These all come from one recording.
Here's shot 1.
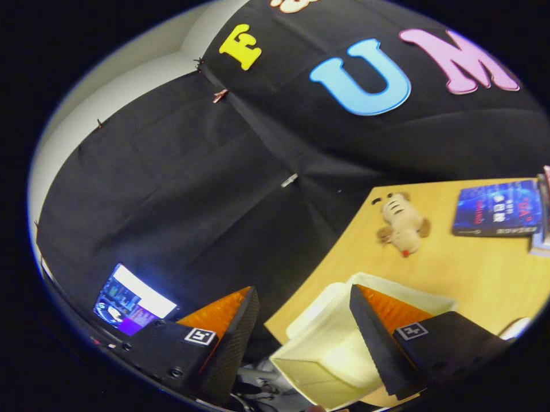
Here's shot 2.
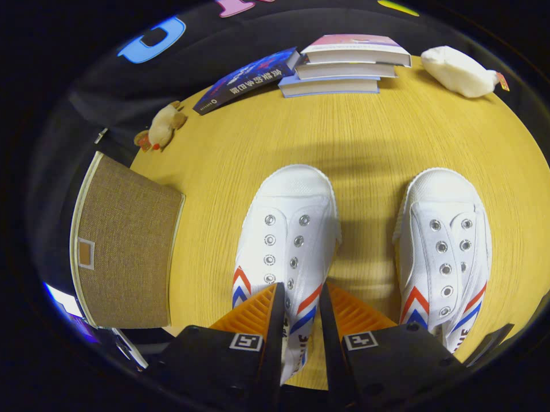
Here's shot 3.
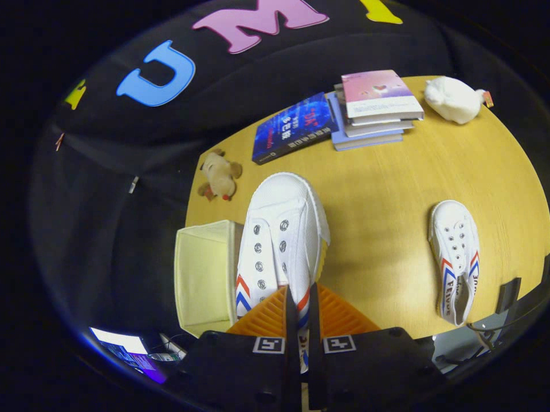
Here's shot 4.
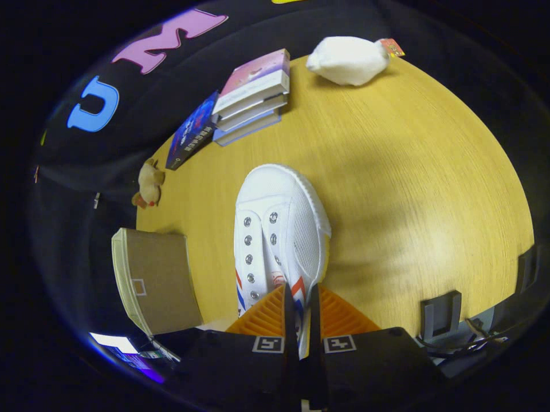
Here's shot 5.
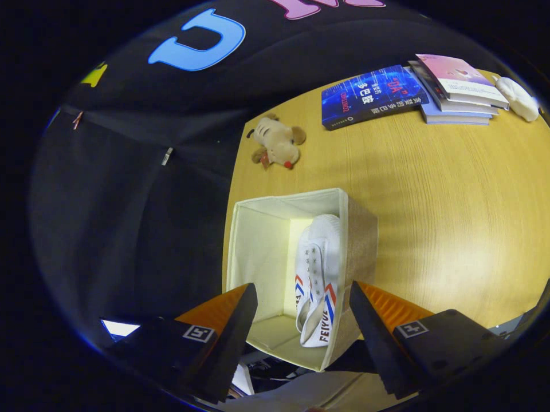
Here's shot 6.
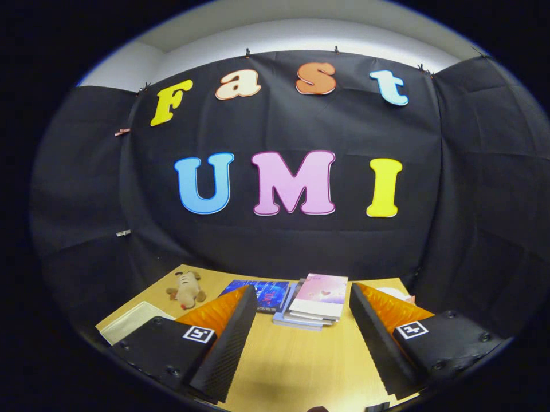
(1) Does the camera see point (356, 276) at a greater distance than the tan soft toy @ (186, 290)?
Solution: Yes.
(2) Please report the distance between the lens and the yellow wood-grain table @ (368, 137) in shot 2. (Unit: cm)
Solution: 18.8
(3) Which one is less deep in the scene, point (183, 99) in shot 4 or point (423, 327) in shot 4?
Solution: point (423, 327) in shot 4
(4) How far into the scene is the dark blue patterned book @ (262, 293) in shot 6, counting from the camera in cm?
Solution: 59.3
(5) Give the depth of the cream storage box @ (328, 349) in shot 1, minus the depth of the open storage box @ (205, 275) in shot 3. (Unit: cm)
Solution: -14.1
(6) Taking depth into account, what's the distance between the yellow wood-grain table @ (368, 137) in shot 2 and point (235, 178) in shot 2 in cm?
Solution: 18.0
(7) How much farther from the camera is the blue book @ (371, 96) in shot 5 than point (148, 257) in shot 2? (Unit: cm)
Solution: 9.1
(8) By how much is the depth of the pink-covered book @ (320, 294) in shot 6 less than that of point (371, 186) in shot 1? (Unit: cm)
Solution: 32.1
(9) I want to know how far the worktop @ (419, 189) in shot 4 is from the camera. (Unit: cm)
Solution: 18.6
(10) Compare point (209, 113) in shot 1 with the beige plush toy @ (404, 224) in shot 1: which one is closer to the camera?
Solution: beige plush toy @ (404, 224) in shot 1
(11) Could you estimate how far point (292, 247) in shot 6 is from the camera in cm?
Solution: 82.5
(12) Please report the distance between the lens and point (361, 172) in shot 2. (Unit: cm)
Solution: 17.7
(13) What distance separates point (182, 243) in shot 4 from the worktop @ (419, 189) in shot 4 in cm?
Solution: 48.6
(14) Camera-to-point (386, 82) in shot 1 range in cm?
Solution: 39.2
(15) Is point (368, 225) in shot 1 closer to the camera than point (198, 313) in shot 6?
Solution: No.
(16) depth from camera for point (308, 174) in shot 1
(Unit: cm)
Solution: 99.7
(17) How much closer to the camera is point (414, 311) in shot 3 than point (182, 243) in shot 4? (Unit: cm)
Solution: 20.6
